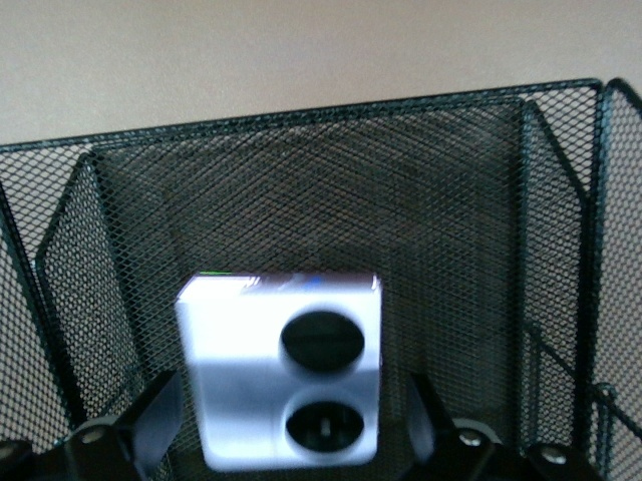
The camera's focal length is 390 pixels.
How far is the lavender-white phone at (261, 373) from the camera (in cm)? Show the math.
True size ≈ 7.4 cm
Edge pixels: (189, 373), (379, 373)
Size in the image = 379 − 189 = 190 px
Depth = focal length × true size / size in the image = 390 × 7.4 / 190 = 15.2 cm
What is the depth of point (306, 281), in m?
0.152
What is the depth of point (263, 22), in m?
0.203
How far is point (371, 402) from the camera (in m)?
0.155
